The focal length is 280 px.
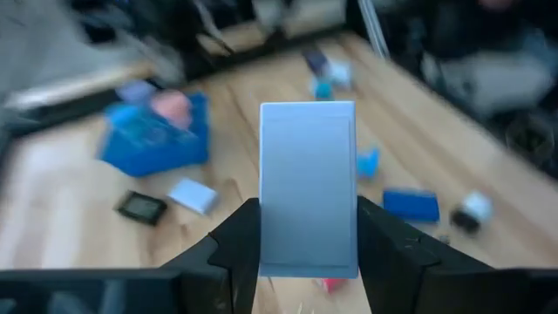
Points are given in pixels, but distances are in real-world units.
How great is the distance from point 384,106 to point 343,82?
3.46 inches

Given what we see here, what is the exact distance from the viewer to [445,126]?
43.0 cm

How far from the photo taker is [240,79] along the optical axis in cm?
57.7

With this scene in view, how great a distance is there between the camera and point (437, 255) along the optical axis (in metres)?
0.063

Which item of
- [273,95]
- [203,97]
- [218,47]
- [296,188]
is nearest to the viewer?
[296,188]

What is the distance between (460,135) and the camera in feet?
1.356

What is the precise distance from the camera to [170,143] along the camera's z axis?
40.1 cm

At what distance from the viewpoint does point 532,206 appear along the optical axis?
0.329 metres

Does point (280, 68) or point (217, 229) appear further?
point (280, 68)

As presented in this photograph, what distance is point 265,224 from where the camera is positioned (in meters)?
0.100

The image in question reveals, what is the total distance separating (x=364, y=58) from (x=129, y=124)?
454mm

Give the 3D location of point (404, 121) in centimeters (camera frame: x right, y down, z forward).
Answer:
(19.5, -6.0, 44.7)

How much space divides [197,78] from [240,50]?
0.116 metres

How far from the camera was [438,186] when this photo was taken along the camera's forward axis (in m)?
0.362

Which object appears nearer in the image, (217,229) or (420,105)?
(217,229)

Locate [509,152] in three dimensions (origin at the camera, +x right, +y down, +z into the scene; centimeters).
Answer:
(31.2, -1.0, 38.1)

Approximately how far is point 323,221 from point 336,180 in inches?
0.59
